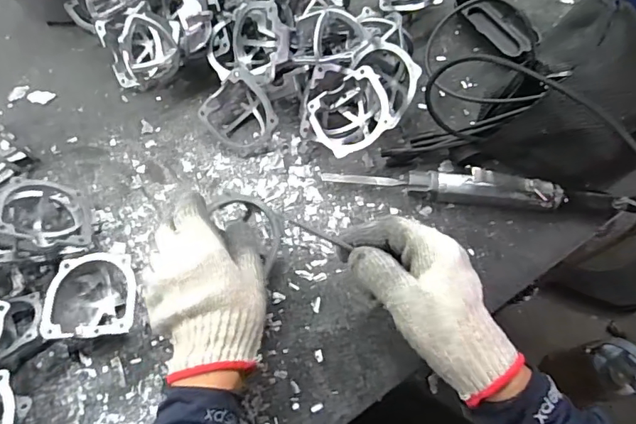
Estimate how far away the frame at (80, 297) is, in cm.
48.1
